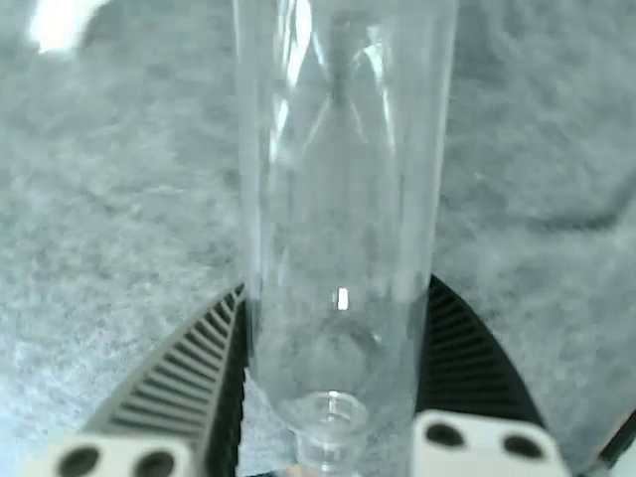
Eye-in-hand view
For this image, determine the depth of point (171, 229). Somewhere near 0.177 m.
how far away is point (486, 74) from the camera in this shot 0.145 m.
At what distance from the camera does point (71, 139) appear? It's roughly 0.159 m from the lens.
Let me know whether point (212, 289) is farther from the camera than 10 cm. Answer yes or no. Yes.
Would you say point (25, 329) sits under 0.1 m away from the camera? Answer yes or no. No.
